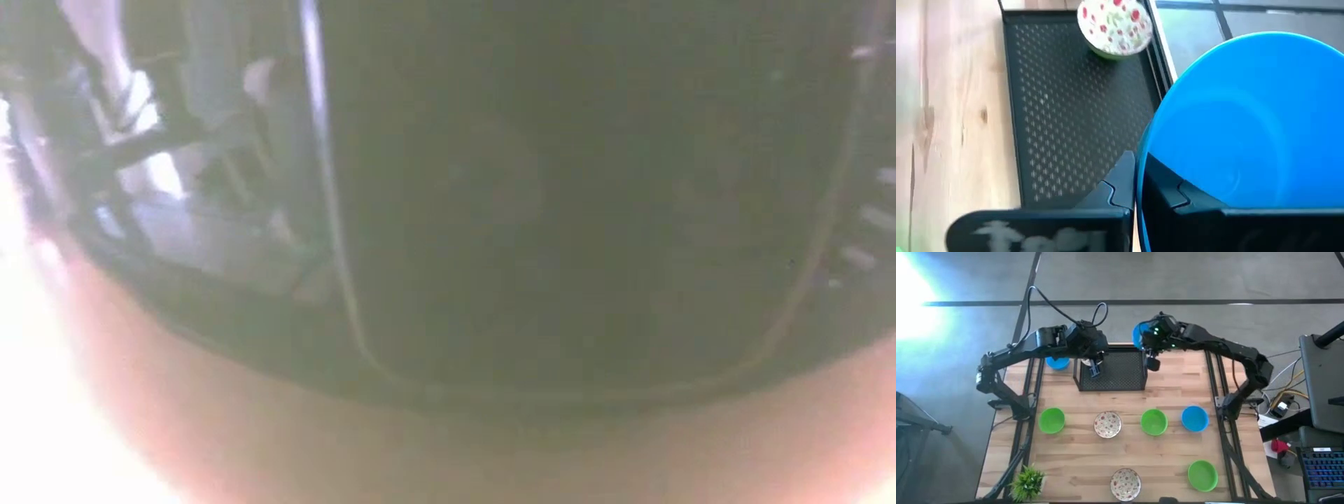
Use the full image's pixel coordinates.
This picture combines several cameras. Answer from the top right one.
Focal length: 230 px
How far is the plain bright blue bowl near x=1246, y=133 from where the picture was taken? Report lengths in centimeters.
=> It's 13.4 centimeters away.
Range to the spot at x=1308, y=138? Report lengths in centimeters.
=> It's about 12.6 centimeters away.
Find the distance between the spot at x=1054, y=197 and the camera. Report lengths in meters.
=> Roughly 0.304 meters.
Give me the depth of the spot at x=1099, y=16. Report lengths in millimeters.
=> The camera is 373 millimeters from the spot at x=1099, y=16.
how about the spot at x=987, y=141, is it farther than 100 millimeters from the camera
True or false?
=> true
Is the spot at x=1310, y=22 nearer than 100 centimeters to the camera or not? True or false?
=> false
